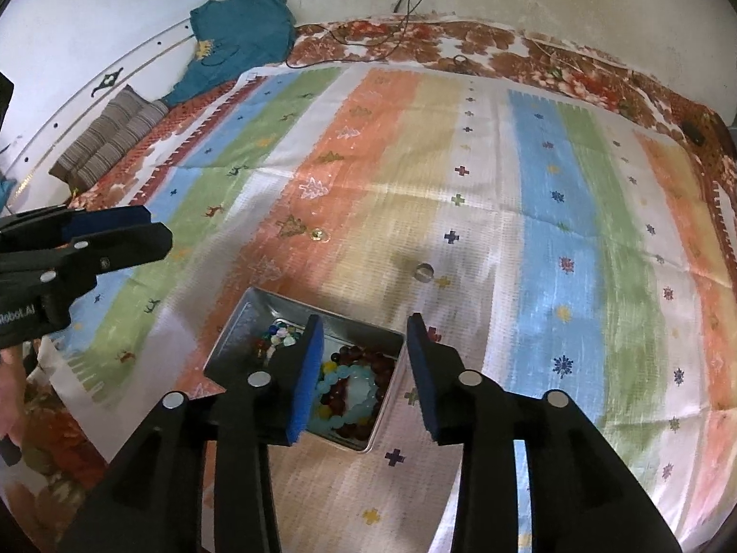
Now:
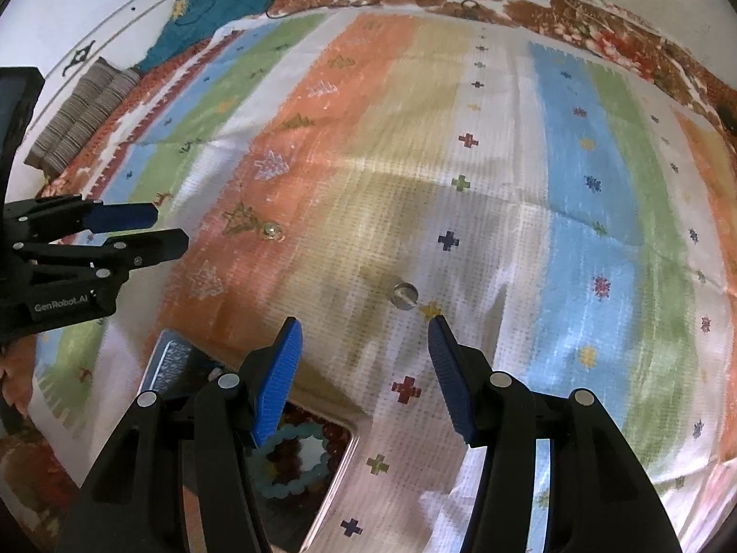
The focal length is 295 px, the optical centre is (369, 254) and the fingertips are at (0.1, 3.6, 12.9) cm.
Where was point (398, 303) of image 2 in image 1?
[420, 278]
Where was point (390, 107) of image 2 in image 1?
[403, 148]
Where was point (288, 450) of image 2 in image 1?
[341, 389]
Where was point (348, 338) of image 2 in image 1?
[385, 303]
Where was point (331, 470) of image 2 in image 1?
[379, 399]
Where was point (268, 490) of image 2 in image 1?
[326, 423]
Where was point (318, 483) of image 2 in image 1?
[367, 415]
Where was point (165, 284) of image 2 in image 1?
[226, 273]
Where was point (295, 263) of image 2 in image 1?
[340, 256]
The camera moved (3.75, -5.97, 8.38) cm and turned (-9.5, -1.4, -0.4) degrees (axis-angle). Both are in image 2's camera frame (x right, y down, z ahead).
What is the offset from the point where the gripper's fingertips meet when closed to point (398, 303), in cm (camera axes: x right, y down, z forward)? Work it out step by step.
Same point in image 1: (420, 278)
Lens distortion: small
Without the rotation = (420, 278) rotated by (9.5, 1.4, 0.4) degrees = (427, 229)
Parallax in y = 229 − 303 = -74 px
Pixels from centre = 229 − 254 = -25 px
Depth = (focal length × move down − pixels from centre × move ahead) / parallax = (295 × (-5.97) − (-25) × 8.38) / (-74) = (-1761.15 − (-209.5)) / (-74) = -1551.65 / (-74) = 21.0 cm
Right of the camera = (x − centre x) × depth / focal length = (398 − 369) × 21.0 / 295 = 2.1 cm
Down from the camera = (y − centre y) × depth / focal length = (303 − 254) × 21.0 / 295 = 3.5 cm
From the fingertips = (right, down, depth) − fingertips = (2.1, 3.5, 21.0) − (0.1, 3.6, 12.9) = (2.0, -0.1, 8.1) cm
Between the fingers? no
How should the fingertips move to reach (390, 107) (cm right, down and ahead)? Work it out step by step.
Same point in image 1: (403, 148)
Lens distortion: small
Without the rotation = (403, 148) rotated by (9.5, 1.4, 0.4) degrees = (414, 89)
Parallax in x = 414 − 390 = 24 px
Pixels from centre = 414 − 369 = 45 px
Depth = (focal length × move right − pixels from centre × move ahead) / parallax = (295 × 3.75 − 45 × 8.38) / 24 = (1106.25 − 377.1) / 24 = 729.15 / 24 = 30.4 cm
Right of the camera ≈ 2.3 cm
Down from the camera ≈ -16.5 cm
From the fingertips = (right, down, depth) − fingertips = (2.3, -16.5, 30.4) − (0.1, 3.6, 12.9) = (2.2, -20.1, 17.5) cm
Between the fingers? no
